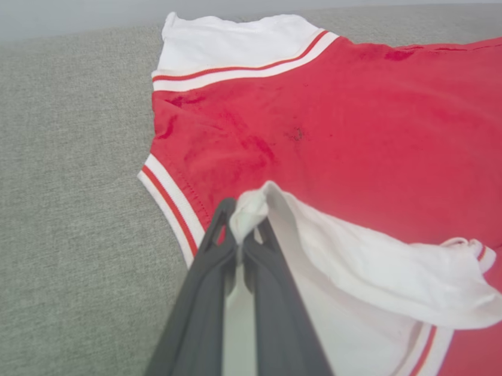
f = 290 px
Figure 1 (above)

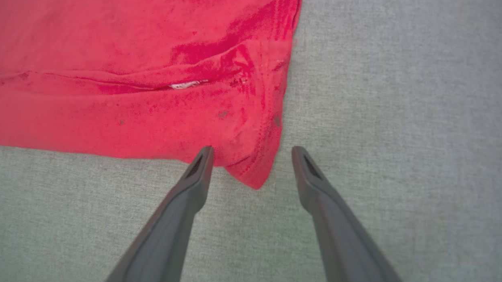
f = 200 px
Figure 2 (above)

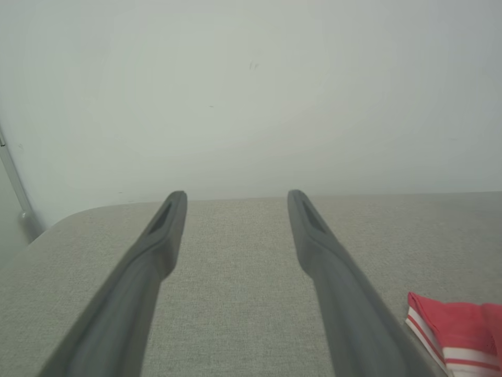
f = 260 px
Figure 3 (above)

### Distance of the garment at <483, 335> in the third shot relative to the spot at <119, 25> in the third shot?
around 0.766 m

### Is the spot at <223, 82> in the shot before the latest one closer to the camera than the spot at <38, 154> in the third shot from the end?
yes

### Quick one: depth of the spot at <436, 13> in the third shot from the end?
around 0.332 m

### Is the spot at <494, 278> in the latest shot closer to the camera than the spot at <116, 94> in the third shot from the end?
no

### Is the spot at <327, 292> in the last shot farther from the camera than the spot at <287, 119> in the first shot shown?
no

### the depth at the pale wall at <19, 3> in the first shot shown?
around 0.373 m

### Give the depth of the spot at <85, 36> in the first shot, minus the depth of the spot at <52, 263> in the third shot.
-0.090 m

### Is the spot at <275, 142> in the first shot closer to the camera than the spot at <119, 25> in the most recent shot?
yes

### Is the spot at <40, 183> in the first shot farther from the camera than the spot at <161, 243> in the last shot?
yes

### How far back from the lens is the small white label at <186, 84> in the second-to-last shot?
around 0.139 m

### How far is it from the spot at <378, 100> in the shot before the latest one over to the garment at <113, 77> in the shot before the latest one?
around 0.196 m

